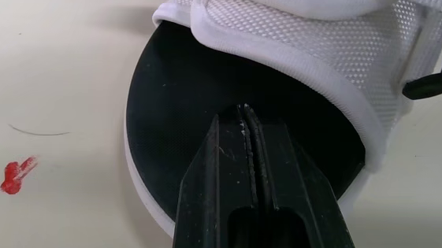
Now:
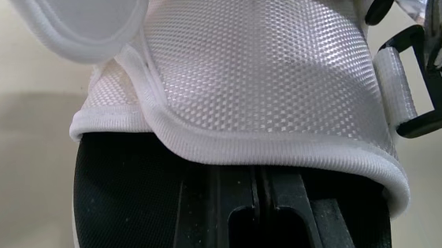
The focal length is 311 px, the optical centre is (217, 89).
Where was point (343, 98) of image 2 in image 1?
moved
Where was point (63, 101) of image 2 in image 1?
hidden
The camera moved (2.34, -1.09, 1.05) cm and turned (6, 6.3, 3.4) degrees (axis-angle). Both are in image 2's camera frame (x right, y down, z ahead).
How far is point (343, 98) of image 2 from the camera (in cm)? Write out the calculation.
In image 1: it moved, so can't triangulate
Estimated depth ≈ 7.5 cm
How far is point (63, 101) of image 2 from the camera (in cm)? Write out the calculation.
In image 1: hidden, so can't triangulate
Estimated depth ≈ 14.9 cm
